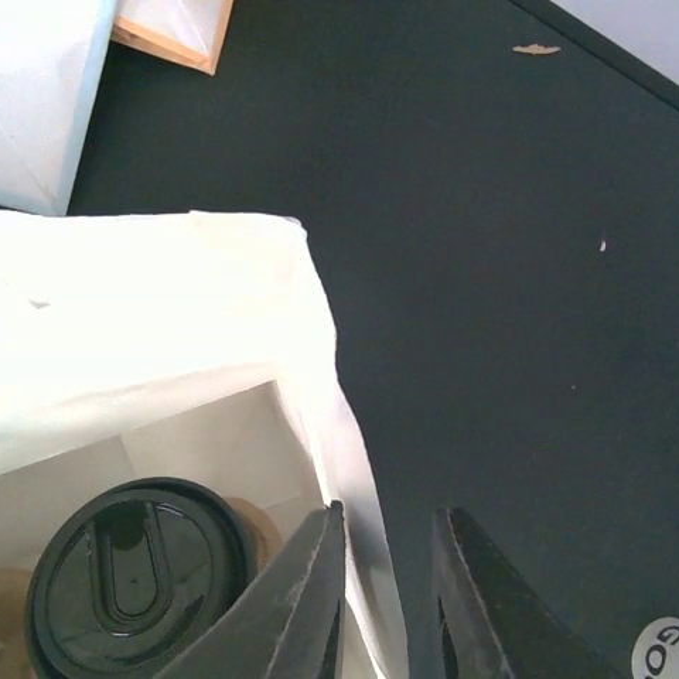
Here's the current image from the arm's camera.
Q1. in the photo, which way should the gripper shift sideways to get out of the way of the black lid at (x=139, y=573)?
A1. right

Q2. Which way across the photo must the cup at (x=676, y=650) be dragged so that it reaches the black lid at (x=139, y=573)? Answer right or left.
A2. left

Q3. Moving the black lid at (x=139, y=573) so it sits at the cup at (x=676, y=650): farther from the camera, or closer to the camera?
A3. farther

